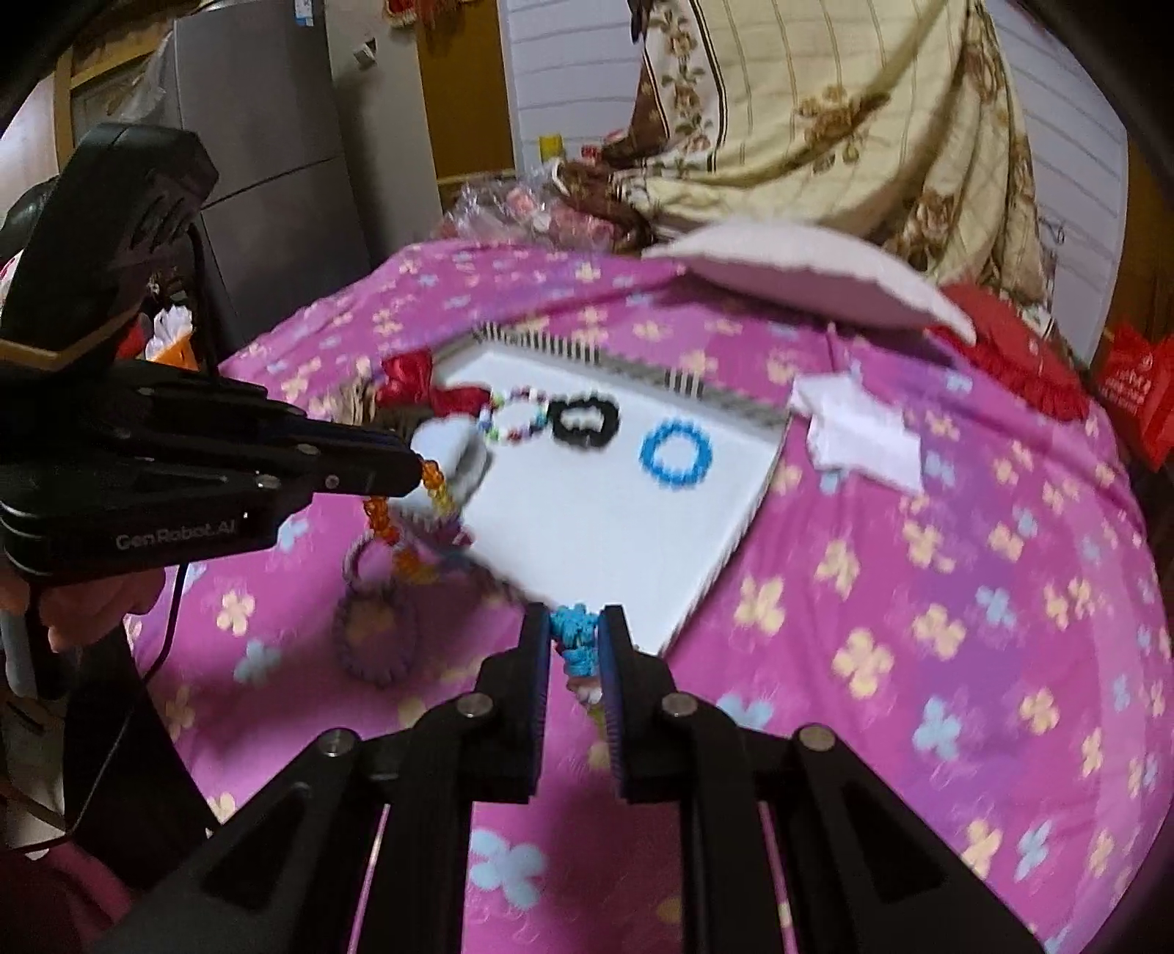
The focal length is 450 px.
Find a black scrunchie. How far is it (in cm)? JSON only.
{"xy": [588, 439], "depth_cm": 34.6}
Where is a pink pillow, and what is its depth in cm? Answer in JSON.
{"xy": [837, 276], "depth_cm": 39.8}
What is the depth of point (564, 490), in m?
0.319
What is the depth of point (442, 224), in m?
0.968
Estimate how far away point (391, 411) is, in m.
0.359
